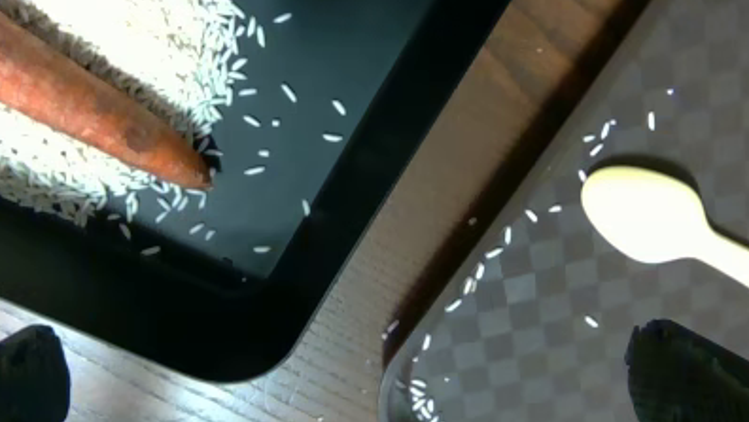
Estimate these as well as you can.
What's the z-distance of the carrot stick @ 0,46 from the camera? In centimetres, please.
Approximately 18 centimetres
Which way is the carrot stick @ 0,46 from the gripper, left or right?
Left
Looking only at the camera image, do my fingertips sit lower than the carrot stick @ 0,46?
Yes
